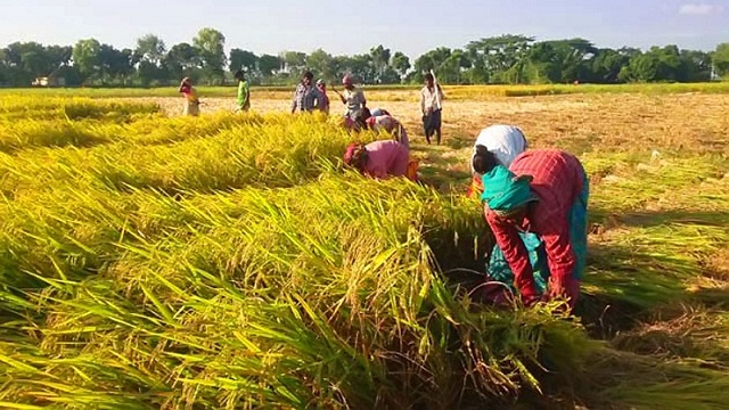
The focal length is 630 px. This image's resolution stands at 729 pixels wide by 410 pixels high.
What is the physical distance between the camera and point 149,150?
573cm

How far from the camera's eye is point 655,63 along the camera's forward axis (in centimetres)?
5903

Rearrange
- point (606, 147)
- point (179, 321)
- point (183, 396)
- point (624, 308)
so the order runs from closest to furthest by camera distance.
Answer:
point (183, 396), point (179, 321), point (624, 308), point (606, 147)

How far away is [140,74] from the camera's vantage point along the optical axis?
68812 millimetres

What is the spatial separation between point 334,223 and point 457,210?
73 centimetres

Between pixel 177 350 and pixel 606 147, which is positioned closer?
pixel 177 350

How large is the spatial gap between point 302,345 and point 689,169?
5.65m

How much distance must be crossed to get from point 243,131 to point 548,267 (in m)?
4.54

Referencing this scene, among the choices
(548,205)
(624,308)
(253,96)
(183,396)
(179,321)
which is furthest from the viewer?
(253,96)

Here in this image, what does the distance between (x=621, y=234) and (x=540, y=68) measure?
62975mm

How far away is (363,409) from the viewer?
187 centimetres

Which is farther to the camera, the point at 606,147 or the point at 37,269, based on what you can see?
the point at 606,147

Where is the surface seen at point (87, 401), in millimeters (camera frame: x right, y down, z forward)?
(-740, 524, 1684)

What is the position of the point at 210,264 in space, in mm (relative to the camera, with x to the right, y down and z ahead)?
(-585, 227, 2393)

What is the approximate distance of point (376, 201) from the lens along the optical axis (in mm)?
2975

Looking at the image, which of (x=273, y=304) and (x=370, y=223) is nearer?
(x=273, y=304)

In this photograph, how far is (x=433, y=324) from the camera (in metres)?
1.98

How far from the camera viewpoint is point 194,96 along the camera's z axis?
11.3 meters

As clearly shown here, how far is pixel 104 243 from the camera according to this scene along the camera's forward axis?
2.82m

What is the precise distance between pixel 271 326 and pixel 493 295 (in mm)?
1053

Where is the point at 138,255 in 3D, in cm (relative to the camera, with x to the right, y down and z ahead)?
(-92, 21, 256)

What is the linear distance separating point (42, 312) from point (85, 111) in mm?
11059

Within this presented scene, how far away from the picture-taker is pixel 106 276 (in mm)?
2506
